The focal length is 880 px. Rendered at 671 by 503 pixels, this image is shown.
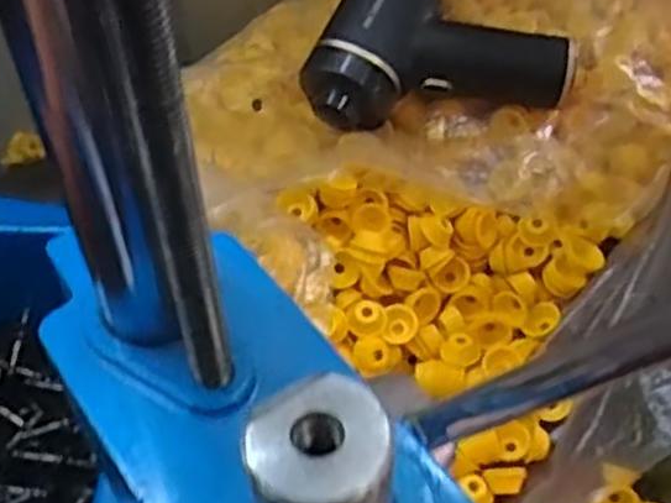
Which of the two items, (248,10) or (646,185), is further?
(248,10)

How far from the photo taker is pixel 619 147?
0.561 m

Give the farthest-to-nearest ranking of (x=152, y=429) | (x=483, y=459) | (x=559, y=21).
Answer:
(x=559, y=21) > (x=483, y=459) > (x=152, y=429)

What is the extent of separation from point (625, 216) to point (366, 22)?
19.9 centimetres

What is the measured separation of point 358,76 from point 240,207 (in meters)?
0.105

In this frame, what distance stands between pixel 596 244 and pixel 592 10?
0.541 feet

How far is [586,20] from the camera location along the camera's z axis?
1.929ft

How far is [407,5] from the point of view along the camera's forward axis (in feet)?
1.740

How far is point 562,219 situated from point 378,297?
0.131 meters

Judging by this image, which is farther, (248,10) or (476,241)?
(248,10)

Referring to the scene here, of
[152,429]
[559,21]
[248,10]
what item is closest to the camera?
[152,429]

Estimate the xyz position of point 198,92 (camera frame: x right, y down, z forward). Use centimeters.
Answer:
(-8.8, -10.3, 56.3)

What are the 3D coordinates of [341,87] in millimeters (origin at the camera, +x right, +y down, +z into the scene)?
(4, -98, 522)

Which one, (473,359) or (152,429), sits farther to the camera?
(473,359)

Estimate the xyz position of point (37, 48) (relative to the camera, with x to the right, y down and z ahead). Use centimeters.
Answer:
(-6.1, -4.1, 17.8)

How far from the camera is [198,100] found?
56.3 cm

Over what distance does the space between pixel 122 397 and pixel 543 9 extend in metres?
0.458

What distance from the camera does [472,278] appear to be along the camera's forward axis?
1.796 ft

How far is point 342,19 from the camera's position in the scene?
0.525 metres

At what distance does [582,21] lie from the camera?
588 millimetres

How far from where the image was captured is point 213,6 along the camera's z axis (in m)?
0.655

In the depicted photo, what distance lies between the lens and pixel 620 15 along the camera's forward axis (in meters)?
0.579

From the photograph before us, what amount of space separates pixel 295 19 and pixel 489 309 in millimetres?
238
